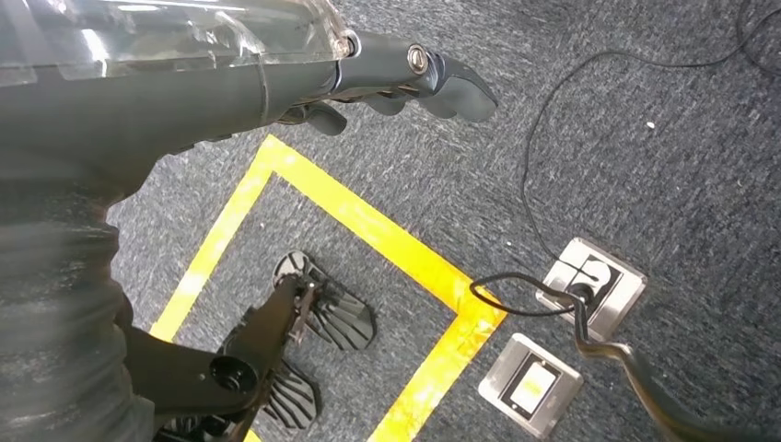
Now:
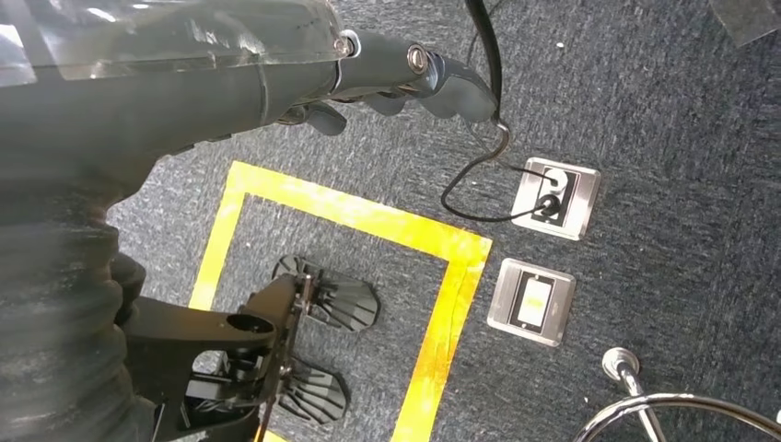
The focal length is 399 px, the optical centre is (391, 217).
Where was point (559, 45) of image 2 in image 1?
[649, 125]
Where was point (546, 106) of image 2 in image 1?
[612, 187]
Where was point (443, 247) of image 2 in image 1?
[456, 298]
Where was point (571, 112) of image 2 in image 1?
[638, 203]
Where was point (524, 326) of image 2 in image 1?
[514, 407]
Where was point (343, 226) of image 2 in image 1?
[361, 240]
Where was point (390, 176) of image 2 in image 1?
[424, 205]
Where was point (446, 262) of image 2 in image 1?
[454, 315]
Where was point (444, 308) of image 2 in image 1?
[439, 359]
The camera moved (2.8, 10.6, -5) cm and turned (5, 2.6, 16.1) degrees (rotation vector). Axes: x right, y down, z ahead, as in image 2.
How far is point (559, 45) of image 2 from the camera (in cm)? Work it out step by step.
Same point in image 1: (649, 125)
Lens distortion: small
Corrected for the turn = (649, 125) rotated by (-5, -2.6, -16.1) degrees = (590, 101)
Disparity in y = 101 − 45 = 56 px
Pixels from centre = 101 − 217 = -116 px
Depth = (focal length × move down − pixels from centre × move ahead) ÷ disparity = (399 × 10.6 − (-116) × (-5)) ÷ 56 = (4229.4 − 580) ÷ 56 = 3649.4 ÷ 56 = 65.2 cm
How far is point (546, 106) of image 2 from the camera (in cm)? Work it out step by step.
Same point in image 1: (612, 187)
Lens distortion: small
Corrected for the turn = (612, 187) rotated by (-5, -2.6, -16.1) degrees = (576, 166)
Disparity in y = 166 − 106 = 60 px
Pixels from centre = 166 − 217 = -51 px
Depth = (focal length × move down − pixels from centre × move ahead) ÷ disparity = (399 × 10.6 − (-51) × (-5)) ÷ 60 = (4229.4 − 255) ÷ 60 = 3974.4 ÷ 60 = 66.2 cm
